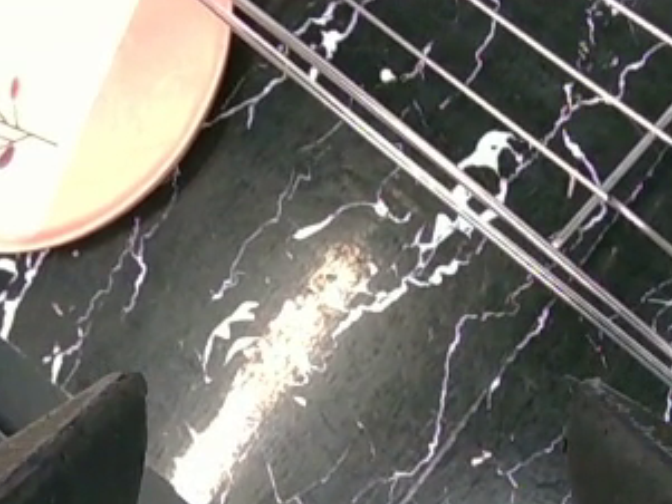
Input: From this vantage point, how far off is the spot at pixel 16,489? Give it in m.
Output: 0.093 m
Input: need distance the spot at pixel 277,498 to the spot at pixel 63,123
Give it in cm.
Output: 19.8 cm
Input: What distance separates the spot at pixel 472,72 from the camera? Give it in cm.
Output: 36.5 cm
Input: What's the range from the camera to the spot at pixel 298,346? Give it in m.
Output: 0.366 m
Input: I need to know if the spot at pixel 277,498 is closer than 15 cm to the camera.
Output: no
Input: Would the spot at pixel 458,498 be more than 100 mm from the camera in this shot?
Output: yes
